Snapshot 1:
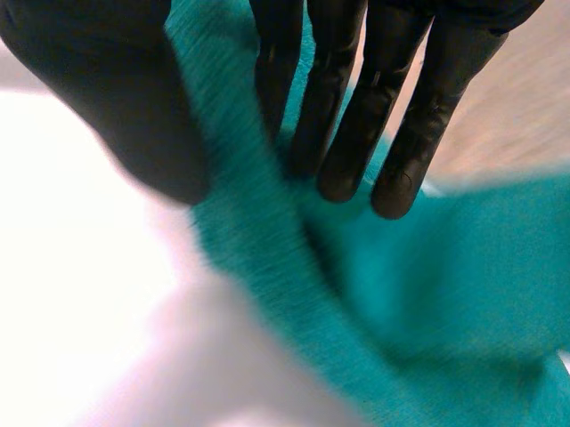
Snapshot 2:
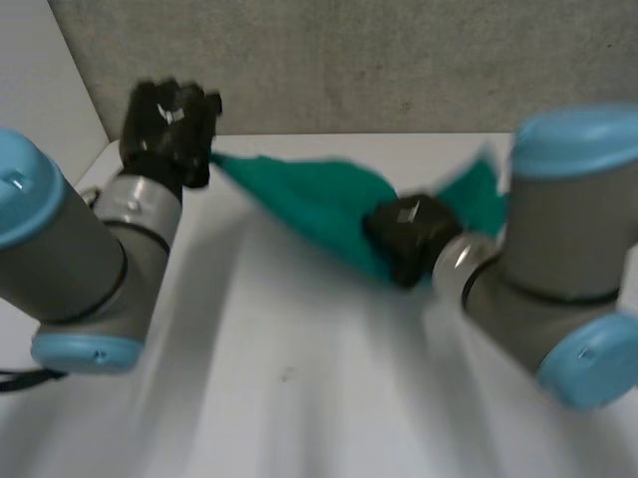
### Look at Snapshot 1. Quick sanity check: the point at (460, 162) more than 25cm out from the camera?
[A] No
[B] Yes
B

